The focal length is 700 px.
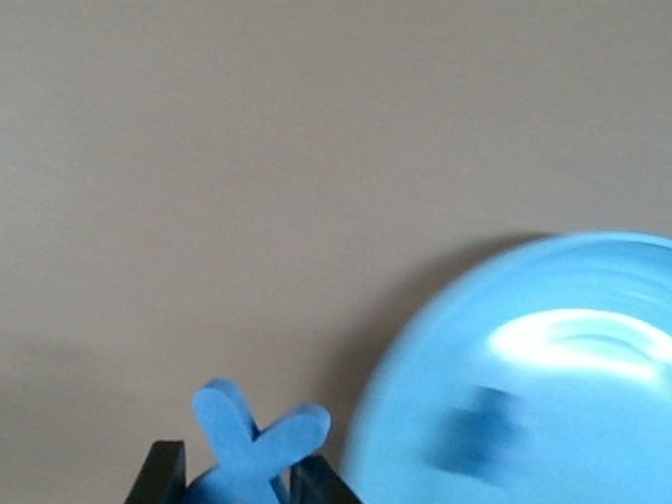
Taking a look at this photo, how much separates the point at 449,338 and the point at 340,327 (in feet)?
0.134

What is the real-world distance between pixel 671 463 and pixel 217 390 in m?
0.223

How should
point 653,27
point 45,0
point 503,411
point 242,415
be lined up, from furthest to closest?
point 653,27
point 503,411
point 45,0
point 242,415

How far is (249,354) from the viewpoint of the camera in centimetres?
25.9

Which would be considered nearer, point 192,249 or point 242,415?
point 242,415

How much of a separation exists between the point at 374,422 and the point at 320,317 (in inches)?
1.75

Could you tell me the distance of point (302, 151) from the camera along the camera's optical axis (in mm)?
264

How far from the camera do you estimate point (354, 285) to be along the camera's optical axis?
268mm

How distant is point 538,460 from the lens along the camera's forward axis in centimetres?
27.7

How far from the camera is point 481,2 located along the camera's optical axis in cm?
27.9

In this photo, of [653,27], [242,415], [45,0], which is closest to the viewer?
[242,415]

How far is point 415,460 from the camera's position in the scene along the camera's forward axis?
26.3 cm

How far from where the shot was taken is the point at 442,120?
0.903 feet

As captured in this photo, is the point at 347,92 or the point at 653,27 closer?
the point at 347,92

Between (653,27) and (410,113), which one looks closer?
(410,113)

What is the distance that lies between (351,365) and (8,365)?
0.415 feet

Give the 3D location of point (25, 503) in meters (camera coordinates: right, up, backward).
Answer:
(-0.112, -0.091, -0.243)

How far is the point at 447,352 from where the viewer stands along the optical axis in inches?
10.37

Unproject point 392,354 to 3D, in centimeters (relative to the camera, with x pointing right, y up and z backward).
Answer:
(2.1, -3.9, -27.0)

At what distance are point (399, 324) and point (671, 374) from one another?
11.3 cm

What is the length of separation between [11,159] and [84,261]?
0.046 meters

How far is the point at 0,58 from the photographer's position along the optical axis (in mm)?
243

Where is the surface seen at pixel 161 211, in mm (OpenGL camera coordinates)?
(-65, 15, -254)
